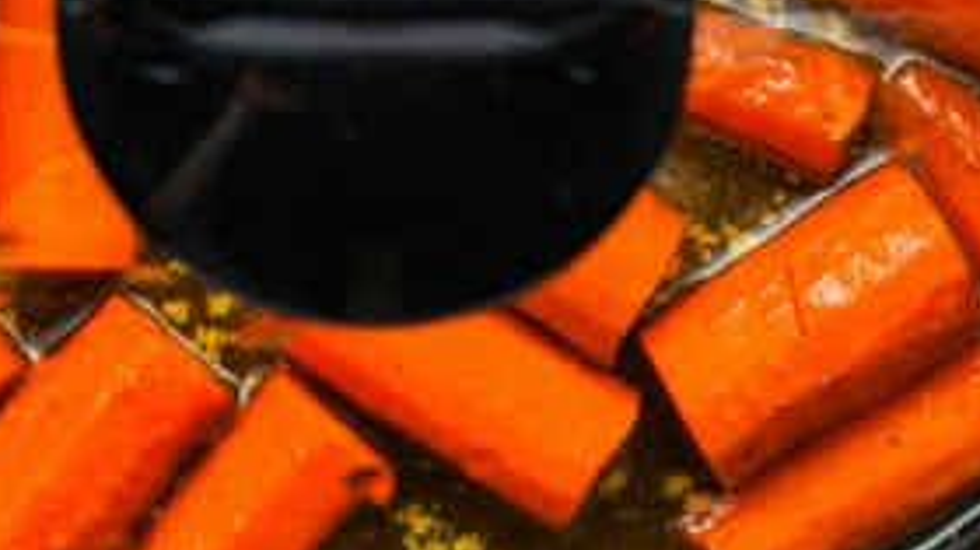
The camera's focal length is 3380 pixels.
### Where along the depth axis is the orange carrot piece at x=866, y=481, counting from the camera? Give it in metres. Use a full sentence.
Relative to the camera, the orange carrot piece at x=866, y=481 sits at a depth of 0.451 m.

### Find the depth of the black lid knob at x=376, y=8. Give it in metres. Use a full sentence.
The black lid knob at x=376, y=8 appears at a camera distance of 0.326 m.

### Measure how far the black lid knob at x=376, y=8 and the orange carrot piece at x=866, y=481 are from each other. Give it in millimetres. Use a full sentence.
From the black lid knob at x=376, y=8 to the orange carrot piece at x=866, y=481 it is 153 mm.

